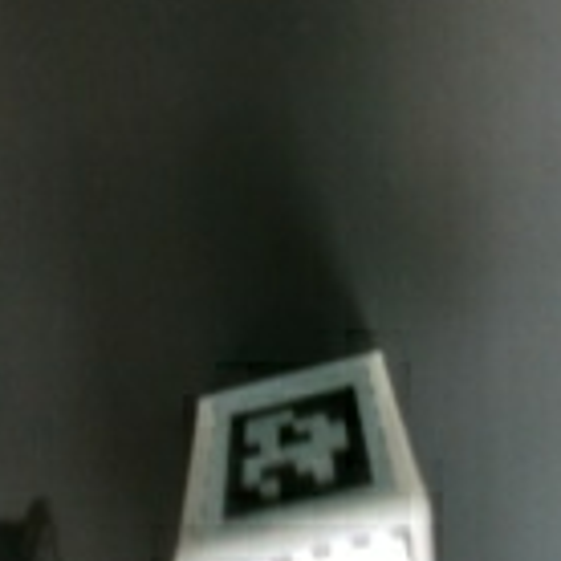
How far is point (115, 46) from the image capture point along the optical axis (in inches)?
3.93

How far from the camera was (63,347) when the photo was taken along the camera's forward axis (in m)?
0.106

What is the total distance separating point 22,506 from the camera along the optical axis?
4.29 inches

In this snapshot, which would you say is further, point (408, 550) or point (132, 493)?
point (132, 493)

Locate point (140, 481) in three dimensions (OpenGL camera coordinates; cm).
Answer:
(-2.4, -1.9, -10.9)

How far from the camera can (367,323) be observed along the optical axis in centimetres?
10.7

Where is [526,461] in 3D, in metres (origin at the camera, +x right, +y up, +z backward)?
(0.042, -0.017, -0.111)

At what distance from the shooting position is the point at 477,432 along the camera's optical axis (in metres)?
0.110

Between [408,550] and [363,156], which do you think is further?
[363,156]

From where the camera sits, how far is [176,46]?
100mm

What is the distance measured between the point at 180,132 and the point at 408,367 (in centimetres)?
4.4

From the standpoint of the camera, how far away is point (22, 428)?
0.107 metres

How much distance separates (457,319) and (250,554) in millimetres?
46

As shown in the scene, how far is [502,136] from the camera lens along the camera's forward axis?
10.3 centimetres

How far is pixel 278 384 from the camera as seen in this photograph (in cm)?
10.6

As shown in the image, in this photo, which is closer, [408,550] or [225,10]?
[408,550]

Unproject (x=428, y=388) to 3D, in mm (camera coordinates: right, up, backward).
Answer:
(25, -10, -109)

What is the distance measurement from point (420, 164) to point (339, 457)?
0.106 ft

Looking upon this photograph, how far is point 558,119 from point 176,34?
62mm

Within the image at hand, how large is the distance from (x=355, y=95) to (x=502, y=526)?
50 millimetres
